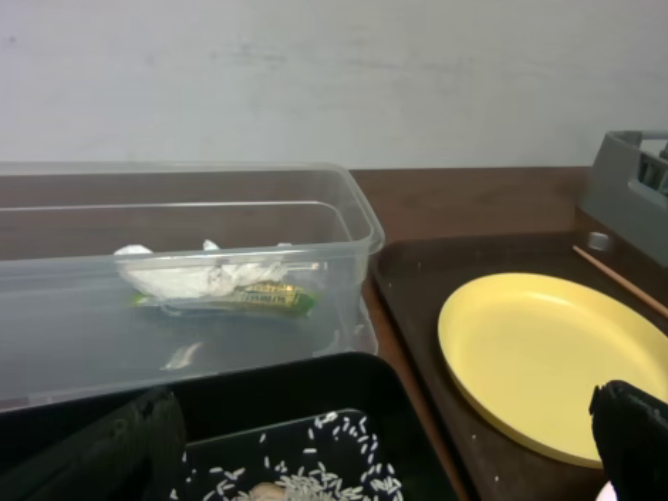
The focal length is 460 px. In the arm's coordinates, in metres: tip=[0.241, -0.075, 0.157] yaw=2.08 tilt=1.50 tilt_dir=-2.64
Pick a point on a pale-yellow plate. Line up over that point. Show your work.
Pale-yellow plate: pixel (543, 338)
Where the gripper would land: below the image
Gap right in the image ≈ 0.150 m
Gap up in the image ≈ 0.216 m
Image right, in the arm's axes = (cos(yaw), sin(yaw)) = (cos(2.08), sin(2.08)) = (-0.487, 0.873)
Image up, in the arm's axes = (-sin(yaw), cos(yaw)) = (-0.873, -0.487)
Move = gap right · image right + gap up · image up = 0.150 · (-0.487, 0.873) + 0.216 · (-0.873, -0.487) = (-0.262, 0.026) m
Target = tip + move = (0.241, -0.075) + (-0.262, 0.026) = (-0.021, -0.049) m
Distance to move = √((-0.262)² + 0.026²) = 0.263 m
Already lined up (within 0.02 m)? 0.263 ≥ 0.02, so no
